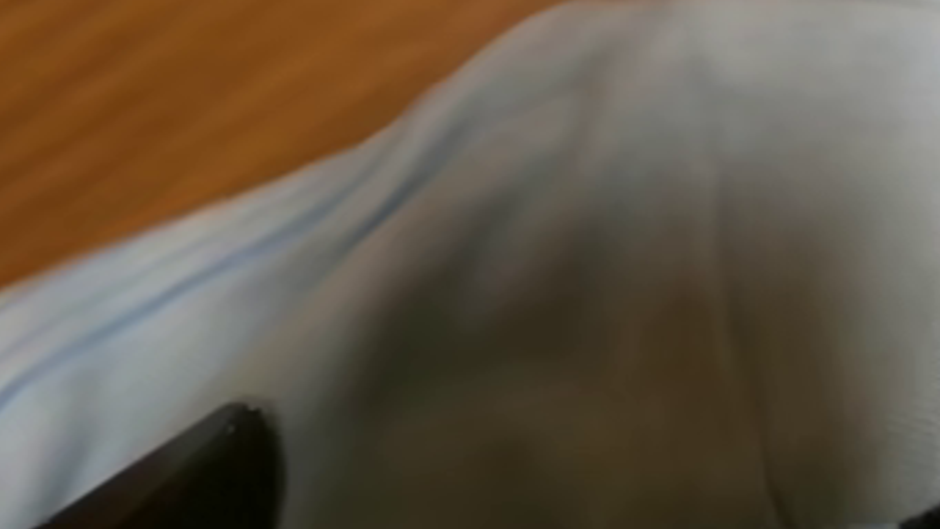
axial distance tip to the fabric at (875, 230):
0.023 meters
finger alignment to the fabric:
0.037 meters right, then 0.014 meters up
